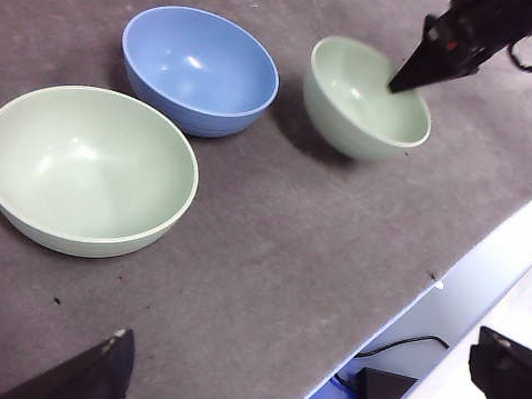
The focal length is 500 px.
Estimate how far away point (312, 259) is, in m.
0.440
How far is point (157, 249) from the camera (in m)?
0.387
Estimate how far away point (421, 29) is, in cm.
77.4
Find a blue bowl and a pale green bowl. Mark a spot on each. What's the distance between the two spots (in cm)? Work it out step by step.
Blue bowl: pixel (200, 58), depth ≈ 50.2 cm
Pale green bowl: pixel (364, 98), depth ≈ 56.1 cm
Gap in the image plane ≈ 17.2 cm
Depth gap = 56.1 − 50.2 = 5.9 cm
Straight-line distance = √(gap in the image plane² + depth gap²) = √(17.2² + 5.9²) = 18.2 cm
